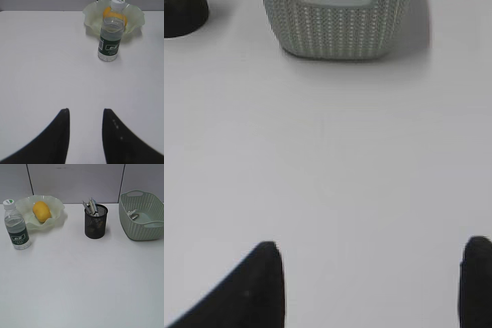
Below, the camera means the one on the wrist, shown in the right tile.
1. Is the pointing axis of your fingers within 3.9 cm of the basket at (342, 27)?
yep
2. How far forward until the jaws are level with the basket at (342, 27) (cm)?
37.7 cm
